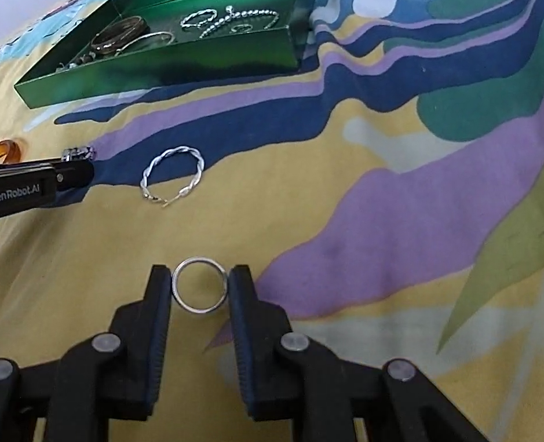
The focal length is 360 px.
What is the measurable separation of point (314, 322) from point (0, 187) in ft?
0.45

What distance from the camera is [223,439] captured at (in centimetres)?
9.7

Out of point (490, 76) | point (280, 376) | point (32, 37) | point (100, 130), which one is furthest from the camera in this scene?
point (32, 37)

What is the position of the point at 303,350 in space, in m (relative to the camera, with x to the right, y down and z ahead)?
(0.009, 0.031, 0.082)

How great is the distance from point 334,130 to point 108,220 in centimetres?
12.6

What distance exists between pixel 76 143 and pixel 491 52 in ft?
0.94

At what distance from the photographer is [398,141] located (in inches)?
5.88

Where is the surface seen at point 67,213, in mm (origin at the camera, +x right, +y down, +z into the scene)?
(-121, -2, 188)

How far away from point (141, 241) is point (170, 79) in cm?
14.2

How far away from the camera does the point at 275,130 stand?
0.19 m

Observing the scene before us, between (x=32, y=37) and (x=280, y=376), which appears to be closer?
(x=280, y=376)

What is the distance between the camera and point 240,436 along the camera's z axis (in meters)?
0.10

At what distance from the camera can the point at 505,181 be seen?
12.1cm

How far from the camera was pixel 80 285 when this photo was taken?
0.15 metres

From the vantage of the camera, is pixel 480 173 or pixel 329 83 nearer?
pixel 480 173

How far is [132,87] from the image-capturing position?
0.26m

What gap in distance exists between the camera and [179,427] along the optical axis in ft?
0.33

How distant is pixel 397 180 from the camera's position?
13.5 centimetres

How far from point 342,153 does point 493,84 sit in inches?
3.81

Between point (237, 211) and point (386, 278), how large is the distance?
0.244 ft

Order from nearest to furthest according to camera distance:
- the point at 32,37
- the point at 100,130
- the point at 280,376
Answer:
the point at 280,376 < the point at 100,130 < the point at 32,37

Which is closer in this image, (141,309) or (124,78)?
(141,309)

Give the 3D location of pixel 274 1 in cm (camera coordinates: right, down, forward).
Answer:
(1.1, -21.0, 29.8)
